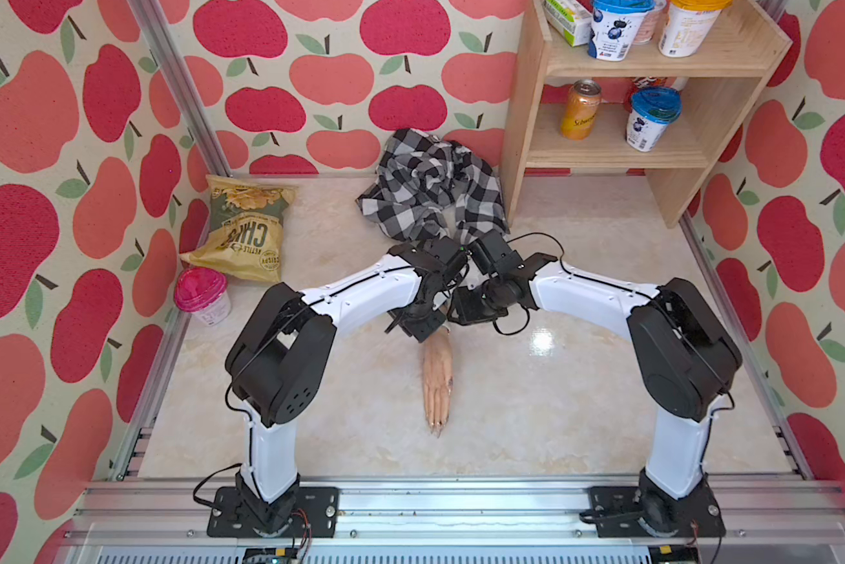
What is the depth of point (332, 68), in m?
1.036
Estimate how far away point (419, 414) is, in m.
0.857
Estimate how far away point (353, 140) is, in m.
1.184
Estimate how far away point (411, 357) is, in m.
0.931
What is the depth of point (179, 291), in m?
0.899
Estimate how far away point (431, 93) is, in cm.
109.8
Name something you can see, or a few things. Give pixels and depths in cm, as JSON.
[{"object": "red white item behind cup", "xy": [678, 83], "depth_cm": 106.5}, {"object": "orange soda can", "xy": [582, 101], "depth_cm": 93.3}, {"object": "wooden two-tier shelf", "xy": [736, 52], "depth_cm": 82.9}, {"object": "aluminium base rail", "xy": [399, 528], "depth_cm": 76.1}, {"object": "yellow green chips bag", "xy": [245, 218], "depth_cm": 104.1}]
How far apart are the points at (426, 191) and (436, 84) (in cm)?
24.8
